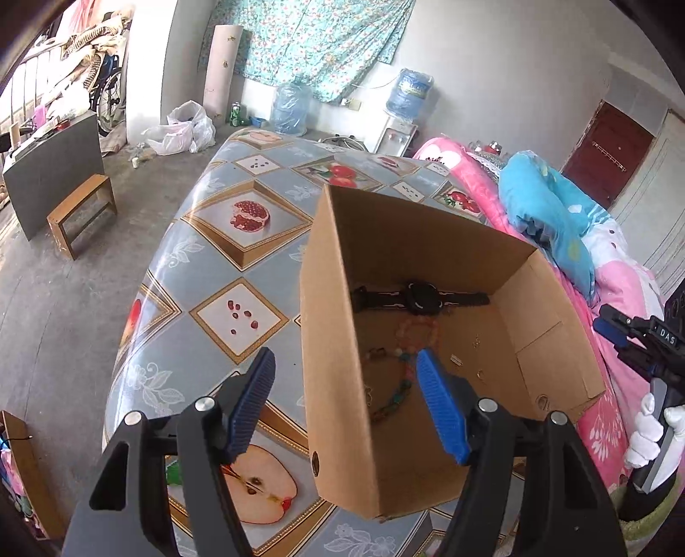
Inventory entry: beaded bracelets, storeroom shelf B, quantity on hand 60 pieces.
Query: Can you tell how far the tabletop at x=239, y=256 is from the camera? (in inches)
Result: 10.5 inches.
Query: Need the closer of the cardboard box at x=338, y=343 and the black watch at x=421, y=297 to the camera.
Result: The cardboard box.
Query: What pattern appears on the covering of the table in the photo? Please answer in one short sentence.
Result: The covering shows fruit pictures in diamond-shaped frames on a grey background with white floral motifs.
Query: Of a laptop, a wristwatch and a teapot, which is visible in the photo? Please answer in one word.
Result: Wristwatch
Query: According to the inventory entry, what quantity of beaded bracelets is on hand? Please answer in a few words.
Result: 60 pieces
Query: checking depth order, the spot at pixel x=293, y=72 or the spot at pixel x=306, y=301 nearer the camera?
Result: The spot at pixel x=306, y=301.
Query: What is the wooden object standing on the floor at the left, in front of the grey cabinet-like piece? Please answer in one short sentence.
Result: It is a small wooden bench or stool.
